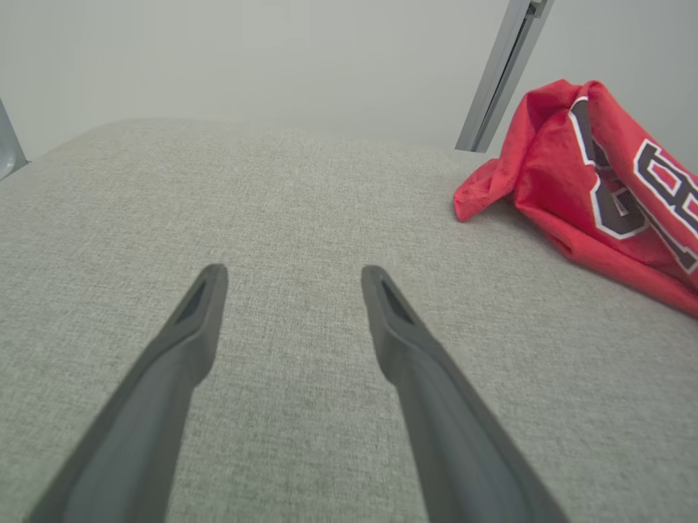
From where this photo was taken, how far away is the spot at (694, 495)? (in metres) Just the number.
0.146

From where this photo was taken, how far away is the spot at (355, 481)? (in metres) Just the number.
0.130

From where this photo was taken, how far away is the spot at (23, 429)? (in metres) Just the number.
0.121

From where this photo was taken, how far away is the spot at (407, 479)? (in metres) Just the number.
0.133

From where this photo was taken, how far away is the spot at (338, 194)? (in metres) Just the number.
0.273

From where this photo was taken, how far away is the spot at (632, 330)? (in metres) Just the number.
0.206

